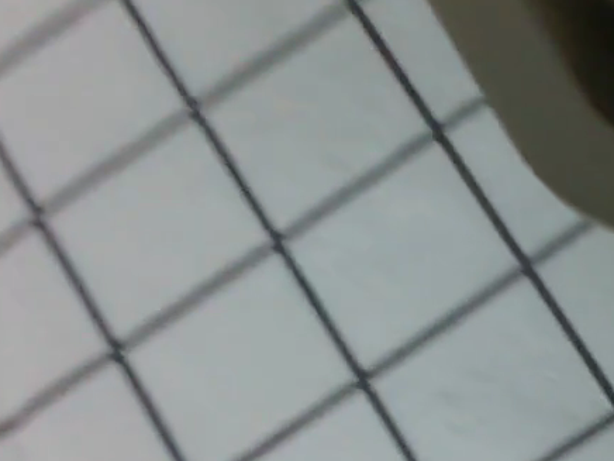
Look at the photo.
How far away does the box at (509, 38) sit from the point where this was shot?
(A) 136.9 cm
(B) 21.0 cm
(C) 39.2 cm
(D) 73.2 cm
(B) 21.0 cm
So how far away from us is pixel (262, 300) in this picture?
(A) 18.9 cm
(B) 31.3 cm
(C) 11.5 cm
(D) 6.9 cm
(B) 31.3 cm
Say the depth of pixel (210, 277).
(A) 62.4 cm
(B) 31.9 cm
(B) 31.9 cm
Depth of pixel (314, 117) from the viewer?
(A) 20.8 cm
(B) 31.8 cm
(B) 31.8 cm
